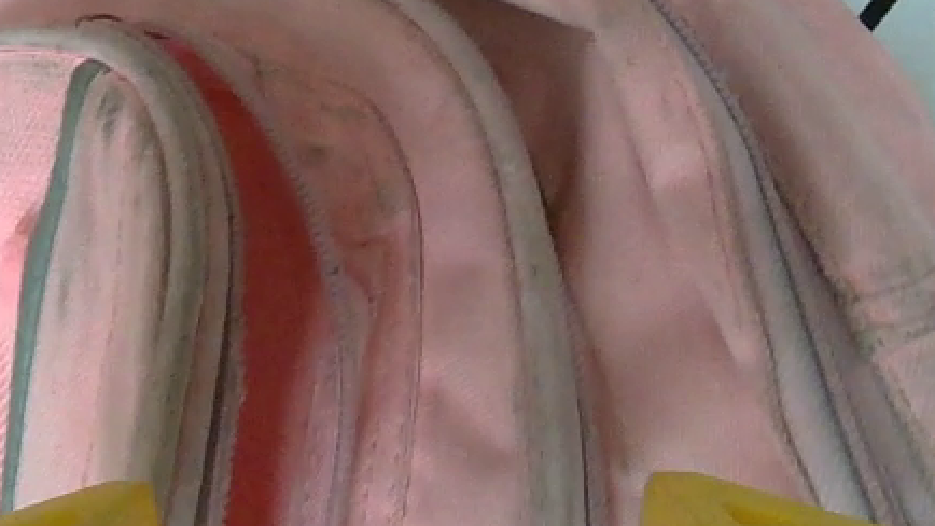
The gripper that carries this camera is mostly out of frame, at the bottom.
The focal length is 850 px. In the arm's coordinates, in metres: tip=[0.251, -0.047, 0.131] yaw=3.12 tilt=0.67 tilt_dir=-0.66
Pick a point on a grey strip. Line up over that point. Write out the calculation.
Grey strip: at (48, 220)
Going straight down, the gripper lands at: (676, 317)
Offset right in the image ~ -0.071 m
Offset up in the image ~ 0.030 m
Image right, in the arm's axes = (cos(yaw), sin(yaw)) = (cos(3.12), sin(3.12)) = (-1.000, 0.022)
Image up, in the arm's axes = (-sin(yaw), cos(yaw)) = (-0.022, -1.000)
Move = offset right * image right + offset up * image up = -0.071 * (-1.000, 0.022) + 0.030 * (-0.022, -1.000) = (0.070, -0.032) m
Goal = tip + move = (0.251, -0.047) + (0.070, -0.032) = (0.321, -0.079) m
Distance to move = sqrt(0.070**2 + (-0.032)**2) = 0.077 m
Already lined up (within 0.02 m)? 0.077 >= 0.02, so no
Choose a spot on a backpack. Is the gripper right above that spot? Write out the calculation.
Backpack: at (212, 115)
Going straight down, the gripper lands at: (676, 317)
Offset right in the image ~ -0.046 m
Offset up in the image ~ 0.047 m
Image right, in the arm's axes = (cos(yaw), sin(yaw)) = (cos(3.12), sin(3.12)) = (-1.000, 0.022)
Image up, in the arm's axes = (-sin(yaw), cos(yaw)) = (-0.022, -1.000)
Move = offset right * image right + offset up * image up = -0.046 * (-1.000, 0.022) + 0.047 * (-0.022, -1.000) = (0.045, -0.048) m
Goal = tip + move = (0.251, -0.047) + (0.045, -0.048) = (0.296, -0.095) m
Distance to move = sqrt(0.045**2 + (-0.048)**2) = 0.066 m
Lined up (within 0.02 m)? 0.066 >= 0.02, so no
